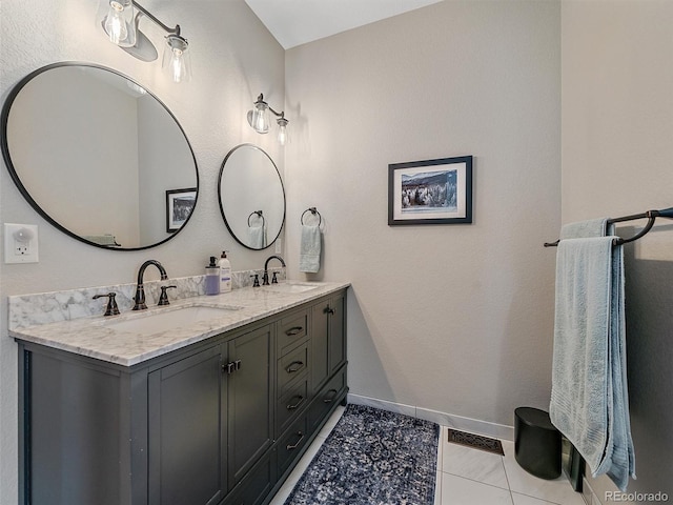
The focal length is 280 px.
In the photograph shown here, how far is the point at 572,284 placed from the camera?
115 cm

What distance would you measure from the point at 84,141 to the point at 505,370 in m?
2.47

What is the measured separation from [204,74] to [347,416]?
241 cm

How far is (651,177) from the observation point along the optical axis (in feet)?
3.12

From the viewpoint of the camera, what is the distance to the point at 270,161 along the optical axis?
88.6 inches

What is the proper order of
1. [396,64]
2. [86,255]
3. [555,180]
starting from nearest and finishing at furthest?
[86,255]
[555,180]
[396,64]

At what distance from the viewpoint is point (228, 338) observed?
102 cm

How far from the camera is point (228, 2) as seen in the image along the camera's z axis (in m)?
1.81

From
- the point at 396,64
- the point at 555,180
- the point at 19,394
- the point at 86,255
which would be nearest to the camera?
the point at 19,394

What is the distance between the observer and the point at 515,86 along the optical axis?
5.70 feet

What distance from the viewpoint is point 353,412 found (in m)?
2.07

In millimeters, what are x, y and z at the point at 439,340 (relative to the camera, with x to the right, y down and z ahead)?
(703, 602, 1939)

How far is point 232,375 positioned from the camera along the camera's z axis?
1040 mm

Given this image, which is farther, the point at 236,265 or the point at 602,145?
the point at 236,265

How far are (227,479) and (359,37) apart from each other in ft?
9.08

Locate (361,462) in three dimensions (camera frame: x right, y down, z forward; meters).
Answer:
(0.14, 1.16, 1.57)

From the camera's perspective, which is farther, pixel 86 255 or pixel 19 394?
pixel 86 255

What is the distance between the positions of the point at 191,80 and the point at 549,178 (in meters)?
2.13

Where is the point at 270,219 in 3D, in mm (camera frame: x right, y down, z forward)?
(-519, -261, 2230)

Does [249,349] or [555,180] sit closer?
[249,349]

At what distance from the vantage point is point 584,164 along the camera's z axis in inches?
55.0

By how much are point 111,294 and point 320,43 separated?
7.60 ft

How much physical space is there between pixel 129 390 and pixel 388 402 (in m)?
1.80
